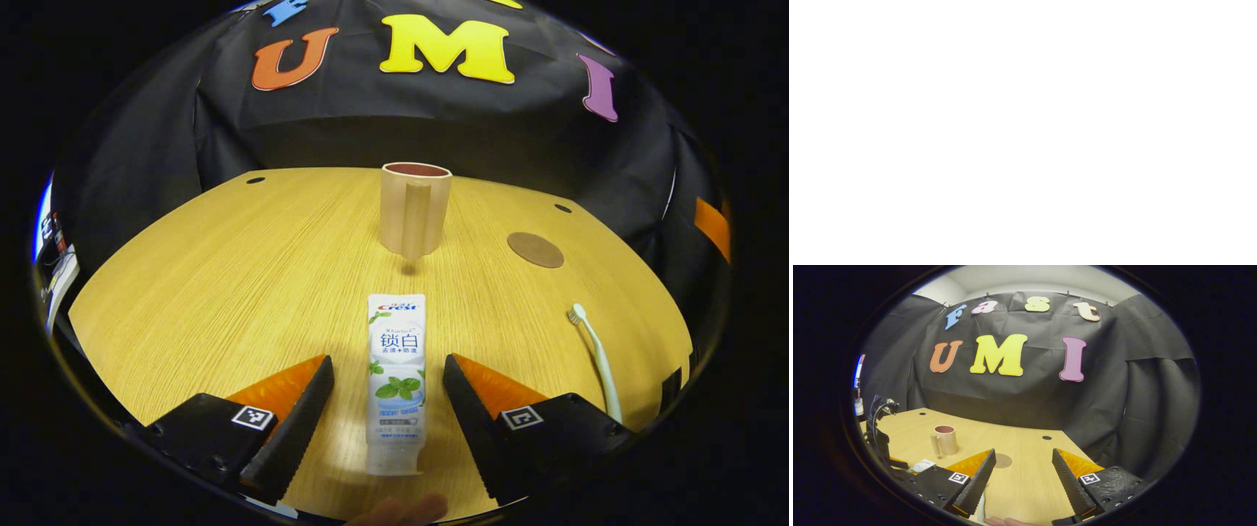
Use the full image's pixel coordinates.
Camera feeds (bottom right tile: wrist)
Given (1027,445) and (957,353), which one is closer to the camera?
(1027,445)

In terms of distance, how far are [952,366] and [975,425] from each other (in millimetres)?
516

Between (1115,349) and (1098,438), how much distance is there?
71.0 centimetres

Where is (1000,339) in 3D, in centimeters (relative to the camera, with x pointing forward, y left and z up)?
(68.2, 17.5, 45.4)

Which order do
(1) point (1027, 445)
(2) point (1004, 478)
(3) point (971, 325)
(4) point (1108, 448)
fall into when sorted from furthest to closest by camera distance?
(3) point (971, 325) → (4) point (1108, 448) → (1) point (1027, 445) → (2) point (1004, 478)

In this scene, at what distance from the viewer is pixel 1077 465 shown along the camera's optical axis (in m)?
0.094

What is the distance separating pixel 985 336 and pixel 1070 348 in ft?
1.945

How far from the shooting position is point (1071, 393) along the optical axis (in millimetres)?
671

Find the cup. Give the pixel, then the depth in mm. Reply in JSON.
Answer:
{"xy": [945, 440], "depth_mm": 308}

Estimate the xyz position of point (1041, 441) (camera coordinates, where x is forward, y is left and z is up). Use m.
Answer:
(0.571, -0.082, -0.259)

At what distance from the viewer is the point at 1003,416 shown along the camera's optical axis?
730 mm

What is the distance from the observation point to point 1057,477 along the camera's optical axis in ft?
0.923

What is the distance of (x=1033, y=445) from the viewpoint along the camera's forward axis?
1.715 feet

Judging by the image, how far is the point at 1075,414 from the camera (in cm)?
70.3

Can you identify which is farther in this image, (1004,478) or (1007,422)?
(1007,422)

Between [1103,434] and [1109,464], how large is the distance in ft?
0.927

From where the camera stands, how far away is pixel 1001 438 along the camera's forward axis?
561 millimetres

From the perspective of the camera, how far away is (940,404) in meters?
0.713

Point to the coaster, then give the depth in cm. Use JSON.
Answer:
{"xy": [1002, 460], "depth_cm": 36.1}
